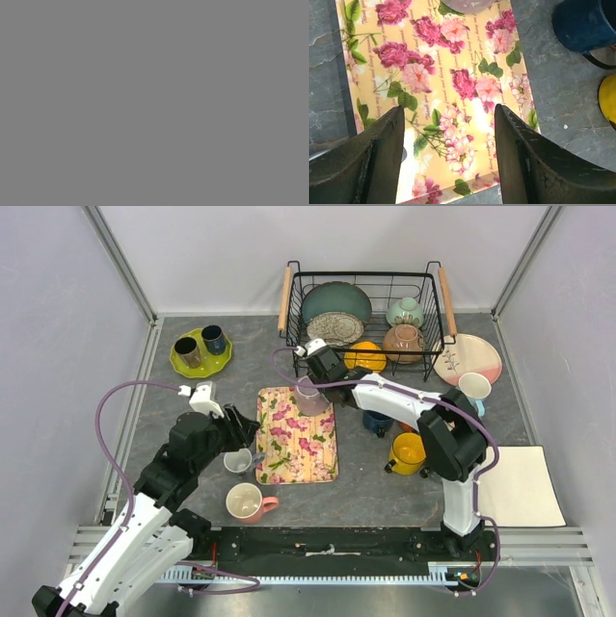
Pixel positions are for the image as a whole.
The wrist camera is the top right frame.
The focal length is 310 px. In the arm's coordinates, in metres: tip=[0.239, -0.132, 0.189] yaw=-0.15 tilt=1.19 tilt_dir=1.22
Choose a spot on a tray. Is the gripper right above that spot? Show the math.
Tray: at (433, 74)
Spot straight below the gripper: (369, 136)
Error right in the picture ≈ 0.064 m
Error up in the picture ≈ 0.068 m
Picture right, in the arm's axes = (cos(yaw), sin(yaw)) = (cos(-0.15), sin(-0.15)) = (0.989, -0.149)
Picture up, in the arm's axes = (-sin(yaw), cos(yaw)) = (0.149, 0.989)
Move = error right × picture right + error up × picture up = 0.064 × (0.989, -0.149) + 0.068 × (0.149, 0.989) = (0.073, 0.058) m
Target = tip + move = (0.239, -0.132) + (0.073, 0.058) = (0.312, -0.074) m
Length of the move = √(0.073² + 0.058²) = 0.093 m
Lined up (within 0.02 m)? 0.093 ≥ 0.02, so no
